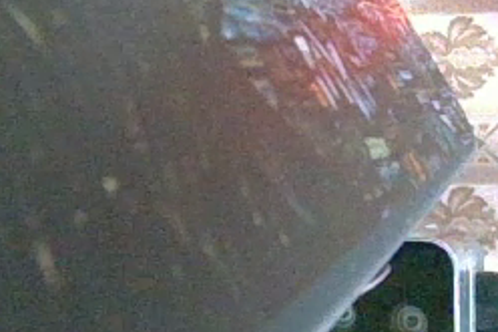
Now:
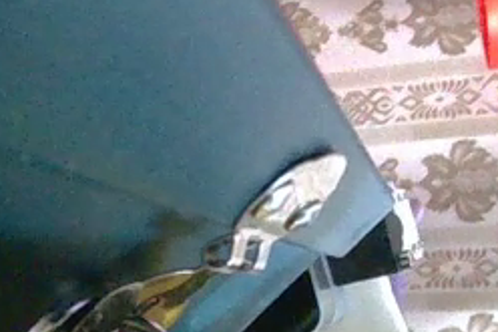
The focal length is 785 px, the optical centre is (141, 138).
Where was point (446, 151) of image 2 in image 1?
[444, 28]
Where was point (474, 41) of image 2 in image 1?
out of view
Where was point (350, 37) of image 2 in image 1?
out of view
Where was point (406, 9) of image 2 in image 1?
out of view
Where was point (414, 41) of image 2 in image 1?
out of view
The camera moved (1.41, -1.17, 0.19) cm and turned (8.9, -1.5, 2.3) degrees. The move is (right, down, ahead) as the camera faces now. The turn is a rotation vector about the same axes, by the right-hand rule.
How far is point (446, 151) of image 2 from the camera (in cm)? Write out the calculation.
Match in image 1: (444, 28)
Lens distortion: small
Corrected for the turn = (444, 28) rotated by (-8.9, 1.5, -2.3) degrees = (462, 138)
Parallax in x = 462 - 446 = 16 px
Pixels from centre = 462 - 141 = 321 px
Depth = (focal length * move right - pixels from centre * move ahead) / parallax = (785 * 1.41 - 321 * 0.19) / 16 = (1106.85 - 60.99) / 16 = 1045.86 / 16 = 65.4 cm
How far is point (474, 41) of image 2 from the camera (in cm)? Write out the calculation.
Match in image 1: out of view, so can't triangulate
Depth by eye ≈ 65.4 cm
